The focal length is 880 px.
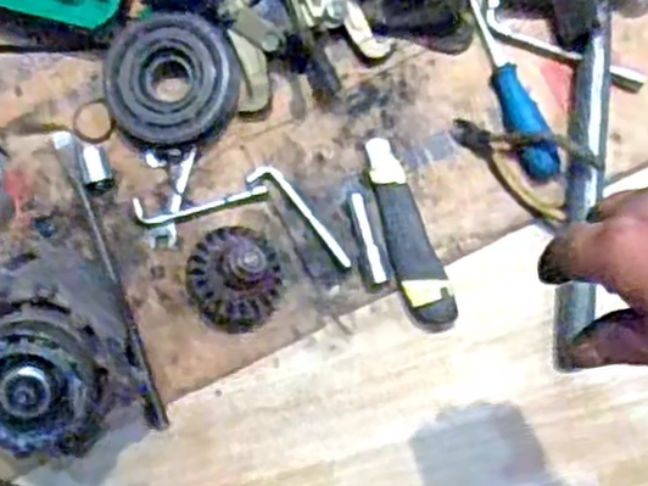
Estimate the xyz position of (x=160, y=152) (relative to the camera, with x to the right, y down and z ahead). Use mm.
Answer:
(-144, -79, 762)

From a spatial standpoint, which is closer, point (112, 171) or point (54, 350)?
point (54, 350)

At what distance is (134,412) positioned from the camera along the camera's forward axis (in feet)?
2.450

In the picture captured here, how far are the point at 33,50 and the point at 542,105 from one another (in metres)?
0.445

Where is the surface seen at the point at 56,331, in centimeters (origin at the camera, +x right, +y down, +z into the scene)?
(-18.5, 6.1, 59.1)

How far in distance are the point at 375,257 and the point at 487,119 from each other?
0.146 meters

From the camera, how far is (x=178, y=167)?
761 mm

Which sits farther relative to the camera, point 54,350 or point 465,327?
point 465,327

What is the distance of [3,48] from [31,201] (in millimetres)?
149

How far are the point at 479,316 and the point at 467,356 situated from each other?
0.114 feet

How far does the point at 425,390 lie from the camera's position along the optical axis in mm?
743

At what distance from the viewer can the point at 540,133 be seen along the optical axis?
29.11 inches

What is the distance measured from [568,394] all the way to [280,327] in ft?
0.788

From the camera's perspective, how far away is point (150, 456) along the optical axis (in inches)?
29.29

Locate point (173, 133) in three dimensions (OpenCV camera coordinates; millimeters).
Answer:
(-127, -92, 734)

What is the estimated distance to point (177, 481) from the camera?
0.739 m

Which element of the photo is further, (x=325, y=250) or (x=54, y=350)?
(x=325, y=250)

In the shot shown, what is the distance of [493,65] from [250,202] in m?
0.231

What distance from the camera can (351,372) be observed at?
744 millimetres

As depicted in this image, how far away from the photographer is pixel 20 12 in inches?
29.82

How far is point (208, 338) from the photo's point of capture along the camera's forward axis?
0.744 m
